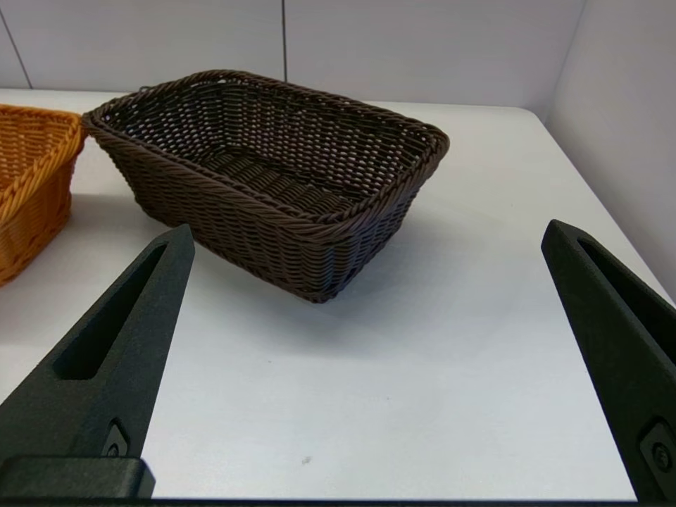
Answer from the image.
Distance of the spot at [536, 439] from the lens? Measure in m.
0.293 m.
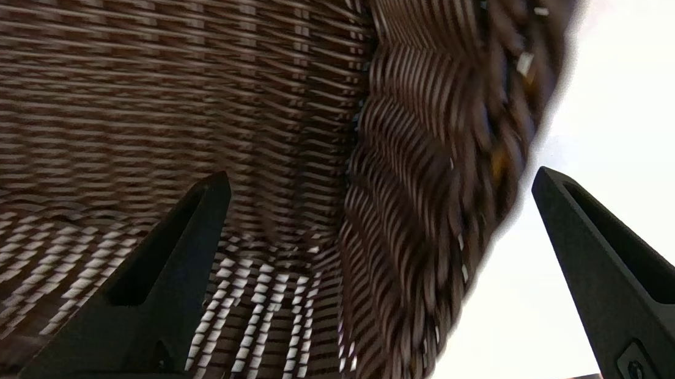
Distance of the spot at [606, 154] from the lens? Measure in m.
0.243 m.
